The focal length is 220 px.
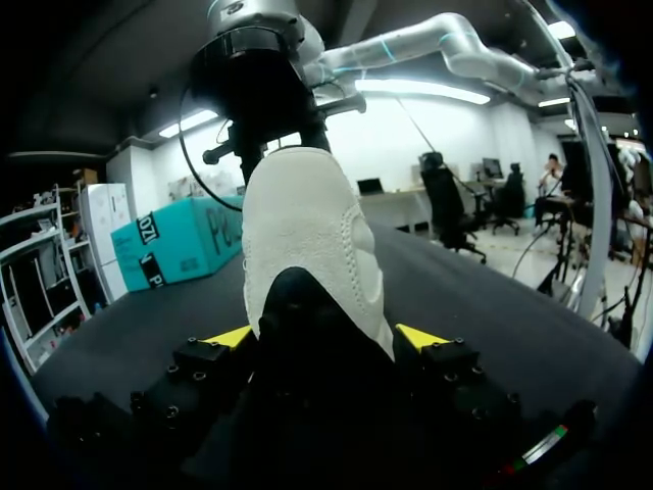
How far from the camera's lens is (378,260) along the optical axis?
0.295 meters

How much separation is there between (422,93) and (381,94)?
83.1 cm

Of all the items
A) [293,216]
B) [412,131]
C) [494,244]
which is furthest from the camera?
[412,131]

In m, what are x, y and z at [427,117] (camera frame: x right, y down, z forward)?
(1.758, -2.331, 2.976)

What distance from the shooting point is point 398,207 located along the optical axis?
3.231m

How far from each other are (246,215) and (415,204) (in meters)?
3.538

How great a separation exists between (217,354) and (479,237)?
3238 mm

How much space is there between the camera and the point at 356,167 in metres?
3.067

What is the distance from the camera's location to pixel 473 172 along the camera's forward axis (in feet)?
10.659

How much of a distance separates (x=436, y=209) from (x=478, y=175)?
2557 millimetres

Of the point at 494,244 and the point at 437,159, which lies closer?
the point at 437,159

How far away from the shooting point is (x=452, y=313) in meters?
0.143

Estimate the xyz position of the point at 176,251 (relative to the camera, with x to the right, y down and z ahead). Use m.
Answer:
(-0.300, 0.002, 0.353)

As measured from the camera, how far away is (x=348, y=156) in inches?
119.01

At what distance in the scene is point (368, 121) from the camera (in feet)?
9.607

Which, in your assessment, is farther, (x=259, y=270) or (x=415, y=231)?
(x=415, y=231)

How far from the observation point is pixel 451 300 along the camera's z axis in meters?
0.160

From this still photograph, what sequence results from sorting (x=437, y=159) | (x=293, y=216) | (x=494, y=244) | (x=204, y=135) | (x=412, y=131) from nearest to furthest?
(x=293, y=216) < (x=437, y=159) < (x=494, y=244) < (x=204, y=135) < (x=412, y=131)

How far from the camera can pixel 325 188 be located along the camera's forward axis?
8.2 cm

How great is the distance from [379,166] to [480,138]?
8.151ft

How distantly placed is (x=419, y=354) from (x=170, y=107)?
12.058 ft

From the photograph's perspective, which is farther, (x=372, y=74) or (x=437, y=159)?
(x=372, y=74)

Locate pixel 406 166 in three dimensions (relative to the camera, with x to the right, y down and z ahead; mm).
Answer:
(1280, -1344, 3125)
